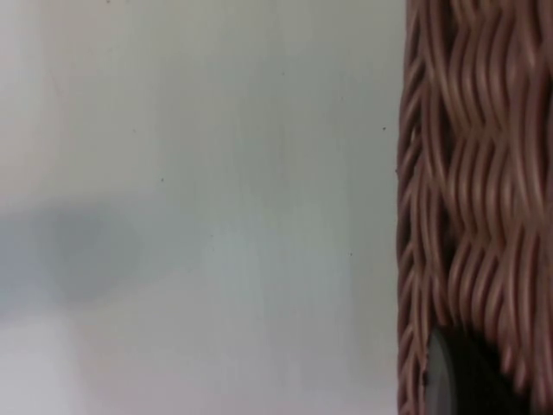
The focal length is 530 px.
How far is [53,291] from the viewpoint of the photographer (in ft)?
0.67

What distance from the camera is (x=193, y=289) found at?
0.750 ft

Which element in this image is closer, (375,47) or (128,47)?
(128,47)

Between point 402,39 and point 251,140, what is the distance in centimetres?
9.3

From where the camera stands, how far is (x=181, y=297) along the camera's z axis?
22.7cm

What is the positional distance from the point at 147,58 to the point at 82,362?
123 mm

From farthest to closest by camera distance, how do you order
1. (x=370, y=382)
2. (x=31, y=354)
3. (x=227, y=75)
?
(x=370, y=382), (x=227, y=75), (x=31, y=354)

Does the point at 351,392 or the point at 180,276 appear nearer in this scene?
the point at 180,276

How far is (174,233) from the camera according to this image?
0.22 metres

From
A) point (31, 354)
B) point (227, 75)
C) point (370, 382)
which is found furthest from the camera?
point (370, 382)

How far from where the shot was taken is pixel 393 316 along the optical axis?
0.911 ft

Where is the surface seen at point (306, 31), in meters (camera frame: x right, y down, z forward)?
(0.012, -0.083, 0.238)

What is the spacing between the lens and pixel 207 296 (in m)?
0.23

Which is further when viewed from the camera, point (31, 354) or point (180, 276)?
point (180, 276)

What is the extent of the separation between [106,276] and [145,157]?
50mm

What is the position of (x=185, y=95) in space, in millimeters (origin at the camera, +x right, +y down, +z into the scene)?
(-39, -50, 218)

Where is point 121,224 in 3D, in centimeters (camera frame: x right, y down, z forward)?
(-6.3, 0.3, 21.3)

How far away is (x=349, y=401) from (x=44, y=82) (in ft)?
0.67

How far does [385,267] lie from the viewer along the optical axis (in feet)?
0.89

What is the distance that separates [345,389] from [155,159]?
0.15 metres

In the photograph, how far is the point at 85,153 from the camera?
20.4cm

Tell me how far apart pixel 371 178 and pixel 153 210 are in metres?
0.11

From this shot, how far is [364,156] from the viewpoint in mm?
259
